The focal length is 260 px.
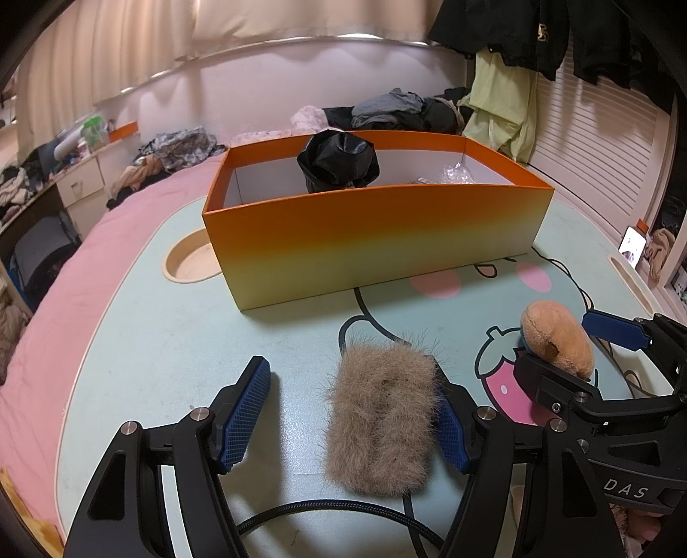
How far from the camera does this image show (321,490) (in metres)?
0.082

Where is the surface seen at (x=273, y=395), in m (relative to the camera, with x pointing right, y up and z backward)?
(-0.032, -0.048, -0.113)

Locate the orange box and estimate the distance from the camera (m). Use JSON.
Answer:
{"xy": [373, 237], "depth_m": 0.135}

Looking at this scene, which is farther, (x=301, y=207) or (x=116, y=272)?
(x=116, y=272)

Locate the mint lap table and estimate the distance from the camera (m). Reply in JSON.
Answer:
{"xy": [171, 351], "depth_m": 0.127}

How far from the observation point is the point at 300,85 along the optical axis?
3.272ft

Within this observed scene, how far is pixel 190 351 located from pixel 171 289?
0.063 meters

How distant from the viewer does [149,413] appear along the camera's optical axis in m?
0.098

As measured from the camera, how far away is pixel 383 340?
136mm

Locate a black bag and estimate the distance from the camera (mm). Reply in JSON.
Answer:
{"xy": [339, 161], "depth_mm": 138}

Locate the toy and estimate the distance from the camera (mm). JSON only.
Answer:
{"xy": [557, 339], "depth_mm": 89}

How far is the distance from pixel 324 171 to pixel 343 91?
1.288 m

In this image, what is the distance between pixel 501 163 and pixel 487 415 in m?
0.225

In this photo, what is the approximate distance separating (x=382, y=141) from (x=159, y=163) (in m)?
1.288

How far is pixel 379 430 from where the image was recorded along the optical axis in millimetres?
72

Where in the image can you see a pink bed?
[64,308]

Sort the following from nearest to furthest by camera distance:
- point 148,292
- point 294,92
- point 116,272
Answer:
point 148,292, point 116,272, point 294,92

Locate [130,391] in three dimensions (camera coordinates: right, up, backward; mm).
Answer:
(-119, -56, -105)

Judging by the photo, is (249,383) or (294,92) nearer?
(249,383)

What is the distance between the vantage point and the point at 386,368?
7.9 cm

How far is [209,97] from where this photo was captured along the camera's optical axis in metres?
0.944

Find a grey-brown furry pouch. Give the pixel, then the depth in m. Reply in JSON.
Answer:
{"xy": [380, 416], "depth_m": 0.073}

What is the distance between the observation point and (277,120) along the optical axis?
1109 millimetres
